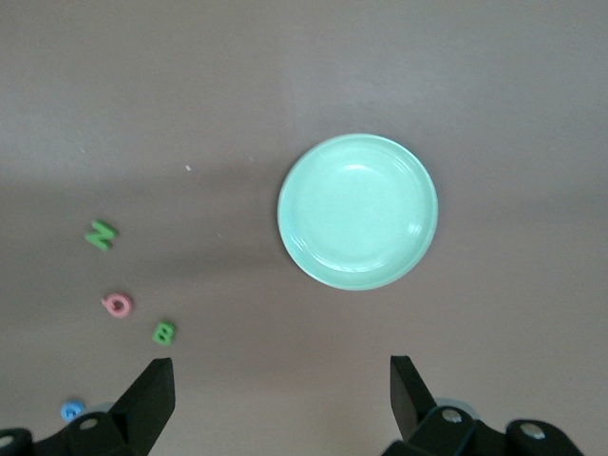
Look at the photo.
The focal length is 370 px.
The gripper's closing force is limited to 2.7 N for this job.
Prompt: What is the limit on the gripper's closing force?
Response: 2.7 N

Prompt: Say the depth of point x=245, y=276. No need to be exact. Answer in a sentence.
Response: It's roughly 20 in from the lens.

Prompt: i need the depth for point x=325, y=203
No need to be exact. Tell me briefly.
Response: Close to 19 in.

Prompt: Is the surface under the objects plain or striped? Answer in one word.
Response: Plain

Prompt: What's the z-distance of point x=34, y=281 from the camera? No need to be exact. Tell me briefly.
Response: 20 in or so.

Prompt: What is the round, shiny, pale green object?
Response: A plate

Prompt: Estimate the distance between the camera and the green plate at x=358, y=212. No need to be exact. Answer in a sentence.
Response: The camera is 19 in from the green plate at x=358, y=212.

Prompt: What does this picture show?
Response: A mint green plate and a few small colourful letters lie on a plain greyish surface, with two black gripper fingers at the bottom edge.

